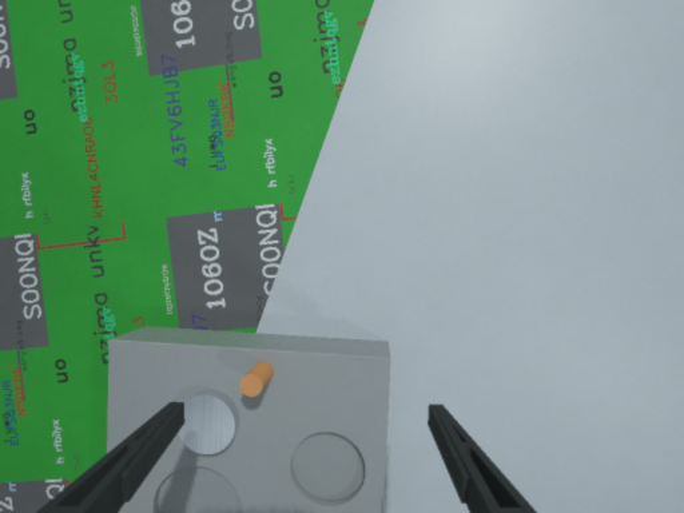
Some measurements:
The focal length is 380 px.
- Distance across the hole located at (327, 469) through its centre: 39 mm
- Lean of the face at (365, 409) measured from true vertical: 90°
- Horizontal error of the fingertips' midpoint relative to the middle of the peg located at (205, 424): 63 mm
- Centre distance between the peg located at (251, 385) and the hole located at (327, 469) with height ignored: 59 mm
